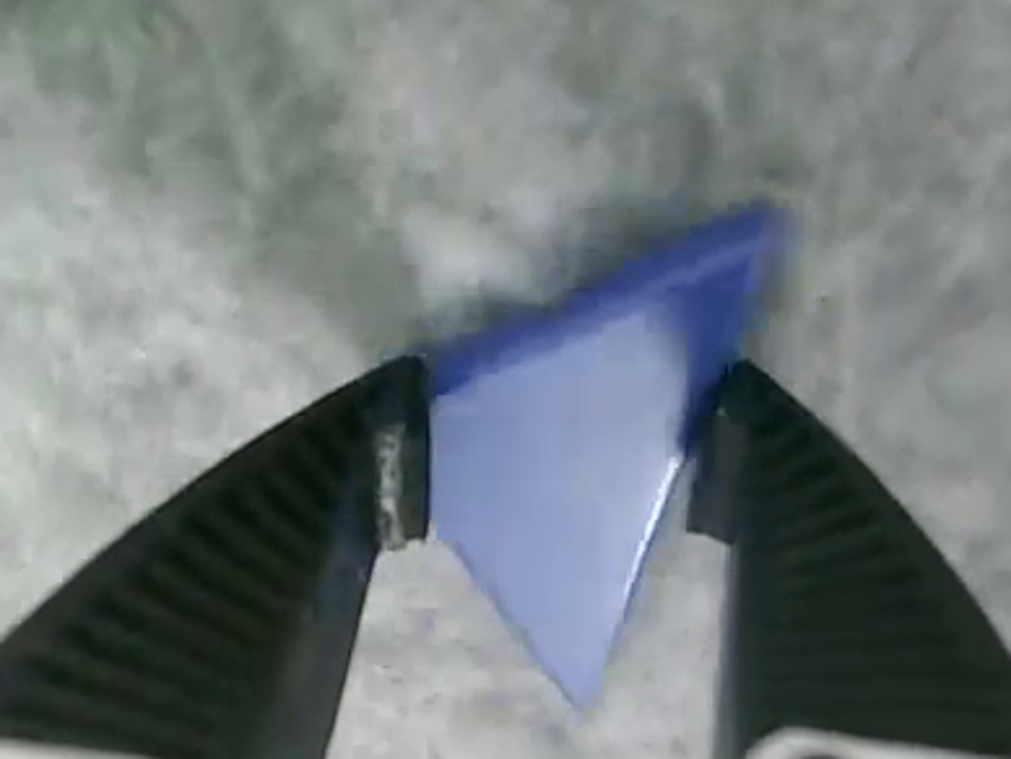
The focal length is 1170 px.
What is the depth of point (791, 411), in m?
0.115
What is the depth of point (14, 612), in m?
0.146
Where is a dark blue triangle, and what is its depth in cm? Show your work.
Position in the image: (625, 339)
Opposite edges: (429, 354), (683, 461)
Size in pixels = √((683 - 429)² + (461 - 354)²) = 276 px
Physical size ≈ 2.9 cm
Depth = focal length · physical size / size in pixels = 1170 · 2.9 / 276 = 12.3 cm
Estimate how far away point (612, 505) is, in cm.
12.7
